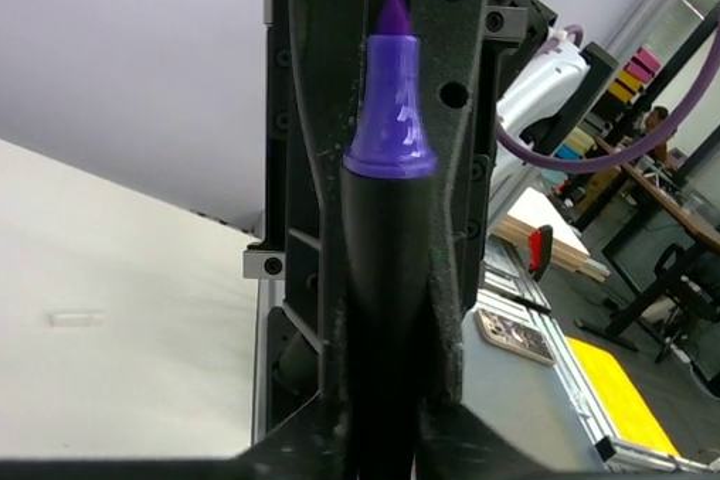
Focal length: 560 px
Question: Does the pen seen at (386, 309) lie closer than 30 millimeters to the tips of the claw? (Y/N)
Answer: N

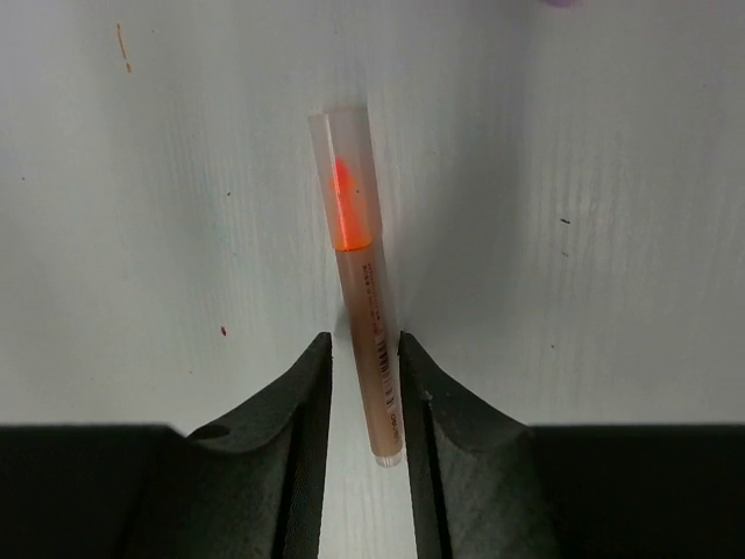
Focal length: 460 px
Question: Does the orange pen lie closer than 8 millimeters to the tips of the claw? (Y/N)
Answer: N

